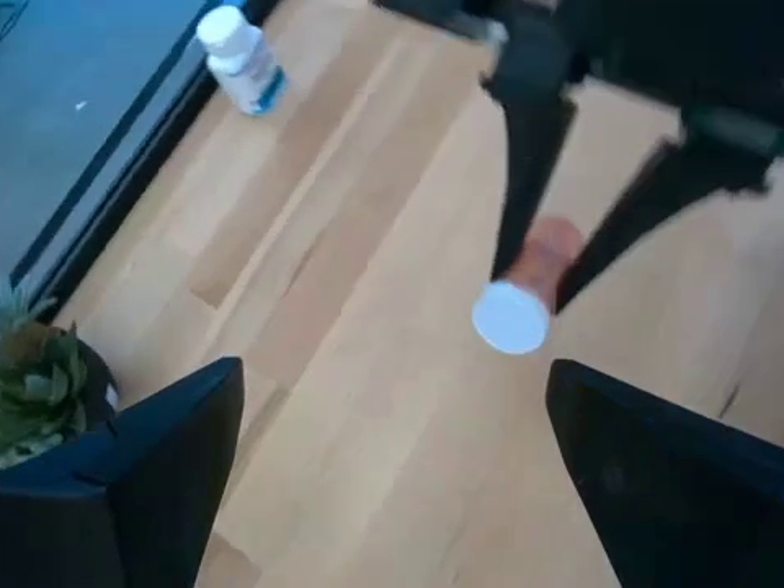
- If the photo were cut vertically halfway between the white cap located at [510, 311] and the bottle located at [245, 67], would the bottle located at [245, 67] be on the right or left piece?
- Left
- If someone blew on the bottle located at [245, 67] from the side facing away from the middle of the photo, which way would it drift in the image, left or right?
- Right
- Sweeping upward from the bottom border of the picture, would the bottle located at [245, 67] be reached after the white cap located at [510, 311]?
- Yes
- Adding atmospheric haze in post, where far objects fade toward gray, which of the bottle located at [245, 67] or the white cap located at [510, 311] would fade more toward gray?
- The bottle
